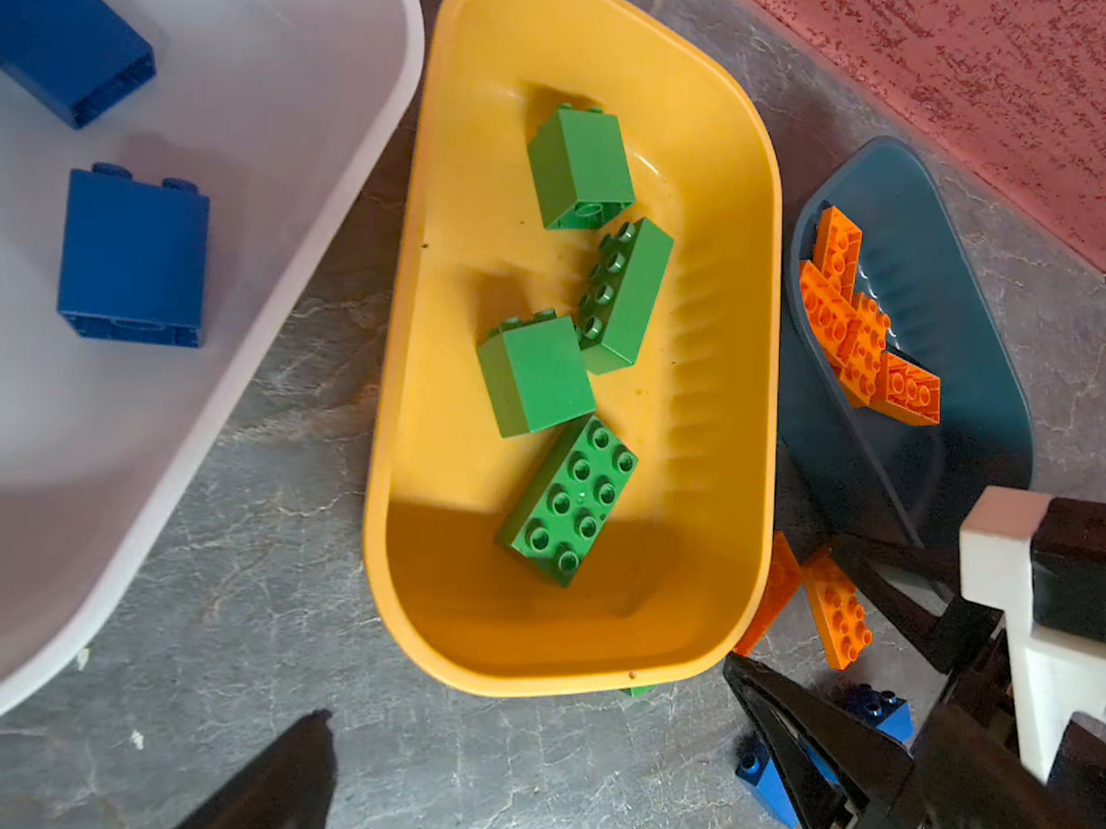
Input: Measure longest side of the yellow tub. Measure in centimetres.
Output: 24
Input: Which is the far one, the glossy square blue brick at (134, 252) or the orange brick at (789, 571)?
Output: orange brick
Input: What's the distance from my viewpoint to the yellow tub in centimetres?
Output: 25
